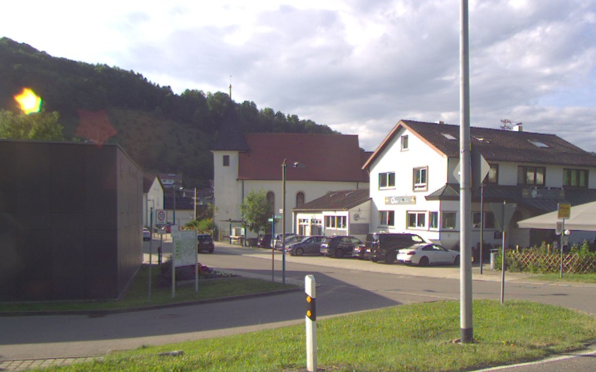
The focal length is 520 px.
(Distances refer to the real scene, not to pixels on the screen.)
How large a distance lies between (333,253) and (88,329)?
2717cm

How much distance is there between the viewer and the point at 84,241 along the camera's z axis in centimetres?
1944

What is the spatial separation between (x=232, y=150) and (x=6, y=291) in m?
52.9

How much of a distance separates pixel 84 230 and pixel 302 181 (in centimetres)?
4983

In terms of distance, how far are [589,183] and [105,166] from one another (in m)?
38.1

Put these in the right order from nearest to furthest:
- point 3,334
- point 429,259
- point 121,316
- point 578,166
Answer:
point 3,334
point 121,316
point 429,259
point 578,166

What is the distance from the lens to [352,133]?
73266mm

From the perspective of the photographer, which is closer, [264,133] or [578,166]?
[578,166]

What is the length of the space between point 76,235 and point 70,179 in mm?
2024

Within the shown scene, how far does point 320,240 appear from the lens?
39.9 meters

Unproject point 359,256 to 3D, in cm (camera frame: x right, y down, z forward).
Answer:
(439, 481, 3681)

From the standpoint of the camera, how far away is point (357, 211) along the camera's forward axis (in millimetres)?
44806

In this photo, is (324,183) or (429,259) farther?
(324,183)

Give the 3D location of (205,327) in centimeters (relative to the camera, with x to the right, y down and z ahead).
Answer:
(-234, 342, 1294)

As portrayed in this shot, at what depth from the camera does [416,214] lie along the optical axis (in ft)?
152

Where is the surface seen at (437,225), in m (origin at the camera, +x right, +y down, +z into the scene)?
(9.38, 2.56, 35.03)

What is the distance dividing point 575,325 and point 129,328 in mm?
10232

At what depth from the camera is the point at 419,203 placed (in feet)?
126

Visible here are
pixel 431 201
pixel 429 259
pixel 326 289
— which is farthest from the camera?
pixel 431 201

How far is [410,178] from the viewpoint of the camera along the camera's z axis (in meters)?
39.7

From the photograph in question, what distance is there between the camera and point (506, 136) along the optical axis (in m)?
42.7

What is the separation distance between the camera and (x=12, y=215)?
62.2ft
